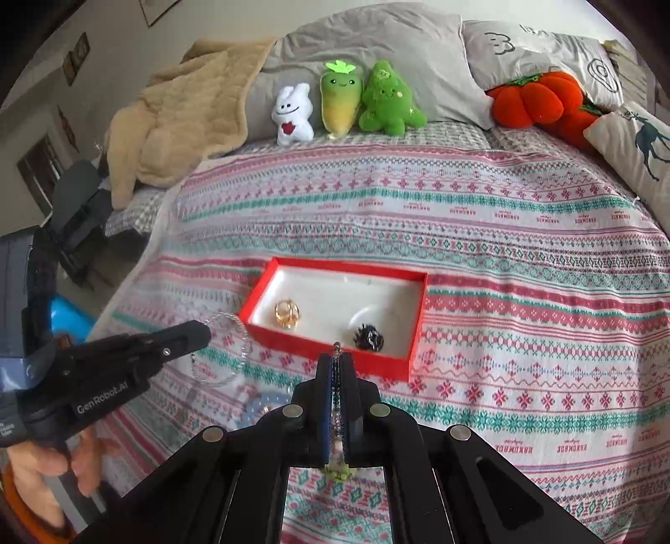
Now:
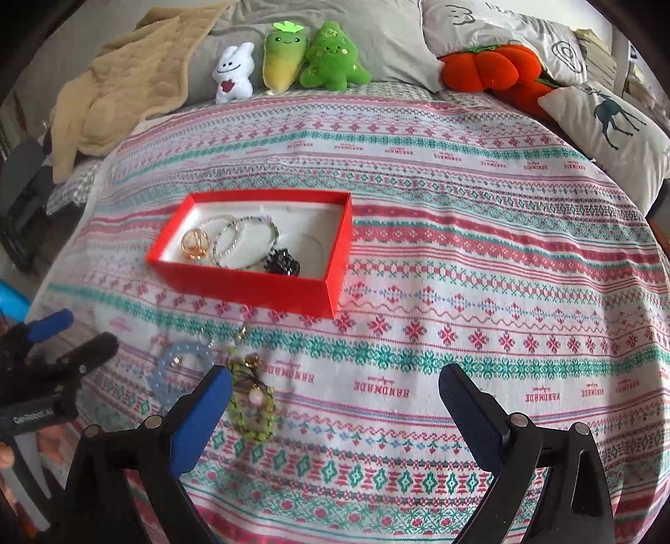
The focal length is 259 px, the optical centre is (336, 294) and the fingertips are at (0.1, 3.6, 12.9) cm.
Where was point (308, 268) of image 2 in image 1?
[390, 341]
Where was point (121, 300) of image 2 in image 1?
[206, 348]
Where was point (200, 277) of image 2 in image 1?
[293, 343]
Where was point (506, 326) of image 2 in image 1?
[549, 387]
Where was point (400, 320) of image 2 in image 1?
[462, 385]
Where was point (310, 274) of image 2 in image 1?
[394, 351]
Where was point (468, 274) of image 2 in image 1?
[521, 341]
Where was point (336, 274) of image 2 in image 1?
[414, 348]
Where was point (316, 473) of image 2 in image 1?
[385, 506]
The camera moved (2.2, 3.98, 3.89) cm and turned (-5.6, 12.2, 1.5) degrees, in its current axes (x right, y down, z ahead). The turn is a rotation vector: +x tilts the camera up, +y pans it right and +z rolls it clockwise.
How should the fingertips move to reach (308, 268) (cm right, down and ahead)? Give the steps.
In image 1: (390, 341)
Lens distortion: small
Corrected for the turn = (390, 341) rotated by (5.6, -12.2, -1.5) degrees = (335, 314)
Disparity in y = 314 - 268 = 46 px
Pixels from centre = 314 - 294 = 20 px
Depth = (focal length * move down - pixels from centre * move ahead) / disparity = (259 * 3.98 - 20 * 3.89) / 46 = (1030.82 - 77.8) / 46 = 953.02 / 46 = 20.7 cm
Right of the camera = (x - centre x) * depth / focal length = (308 - 336) * 20.7 / 259 = -2.2 cm
Down from the camera = (y - centre y) * depth / focal length = (268 - 294) * 20.7 / 259 = -2.1 cm
From the fingertips = (right, down, depth) - fingertips = (-2.2, -2.1, 20.7) - (0.1, 3.6, 12.9) = (-2.3, -5.7, 7.8) cm
Between the fingers? no
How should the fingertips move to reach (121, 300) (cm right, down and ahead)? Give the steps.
In image 1: (206, 348)
Lens distortion: too large to triangulate
Estimated depth ≈ 22.1 cm
Right of the camera ≈ -24.7 cm
Down from the camera ≈ 0.7 cm
From the fingertips = (right, down, depth) - fingertips = (-24.7, 0.7, 22.1) - (0.1, 3.6, 12.9) = (-24.8, -2.9, 9.2) cm
Between the fingers? no
